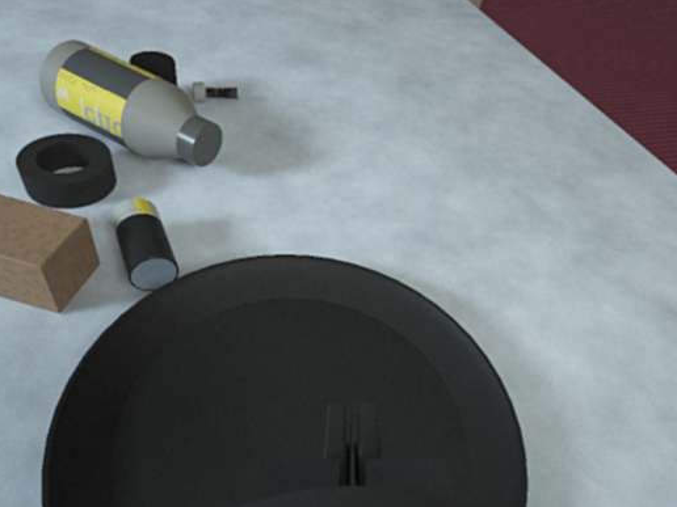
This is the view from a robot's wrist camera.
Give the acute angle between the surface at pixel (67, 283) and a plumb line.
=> 0°
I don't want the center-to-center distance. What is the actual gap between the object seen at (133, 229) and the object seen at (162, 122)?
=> 4.5 cm
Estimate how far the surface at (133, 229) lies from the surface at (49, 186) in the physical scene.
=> 7.0 cm
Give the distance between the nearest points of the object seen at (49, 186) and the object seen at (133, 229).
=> 3.3 cm
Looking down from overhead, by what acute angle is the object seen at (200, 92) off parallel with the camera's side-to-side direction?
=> 13°
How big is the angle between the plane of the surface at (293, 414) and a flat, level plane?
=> 0°
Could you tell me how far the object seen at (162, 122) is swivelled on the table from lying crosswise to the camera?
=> 31°
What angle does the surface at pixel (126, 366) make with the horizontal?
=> 25°
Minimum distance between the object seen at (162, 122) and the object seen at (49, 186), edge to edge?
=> 0.8 cm
